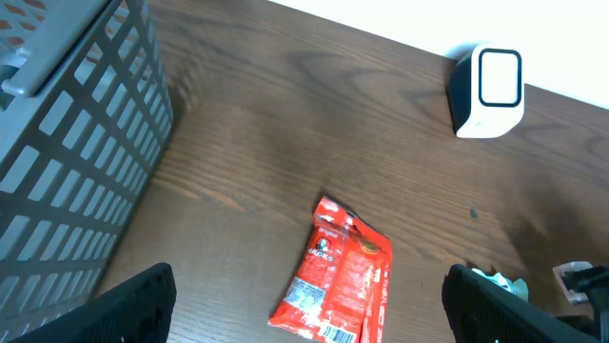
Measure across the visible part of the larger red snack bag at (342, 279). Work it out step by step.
Real span: about 12.2 cm
Edges: (301, 262), (386, 298)
Apparent span = sqrt((386 - 301)^2 + (298 - 262)^2) = 92 px
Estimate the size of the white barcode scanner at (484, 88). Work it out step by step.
Real span: about 14.0 cm
Edges: (482, 45), (487, 137)
Apparent span = sqrt((487 - 482)^2 + (137 - 45)^2) = 92 px
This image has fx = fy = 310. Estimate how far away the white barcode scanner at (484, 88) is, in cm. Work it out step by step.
Depth = focal length * real span / apparent span = 310 * 14.0 / 92 = 47.2 cm
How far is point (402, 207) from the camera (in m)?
0.449
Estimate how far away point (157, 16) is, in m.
0.481
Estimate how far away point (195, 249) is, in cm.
38.9
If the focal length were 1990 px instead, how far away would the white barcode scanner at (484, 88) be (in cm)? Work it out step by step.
Depth = focal length * real span / apparent span = 1990 * 14.0 / 92 = 302.8 cm
